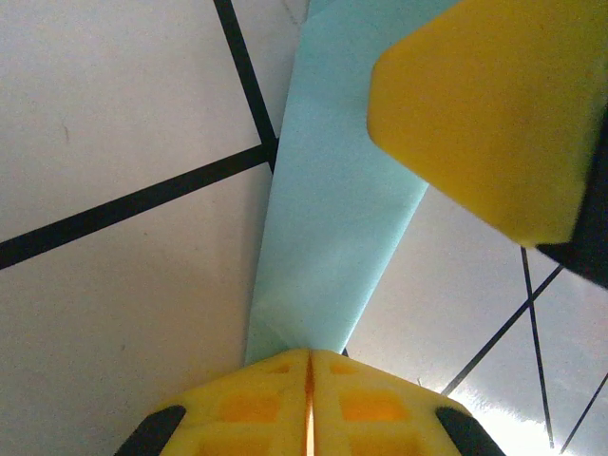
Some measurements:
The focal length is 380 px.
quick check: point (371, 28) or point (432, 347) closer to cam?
point (371, 28)
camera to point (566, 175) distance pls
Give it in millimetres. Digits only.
40
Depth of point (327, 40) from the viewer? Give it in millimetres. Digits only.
79
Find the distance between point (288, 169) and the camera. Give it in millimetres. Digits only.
82
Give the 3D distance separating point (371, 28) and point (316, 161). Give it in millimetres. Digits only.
29
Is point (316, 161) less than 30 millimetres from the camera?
no
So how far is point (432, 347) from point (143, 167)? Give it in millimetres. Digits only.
106
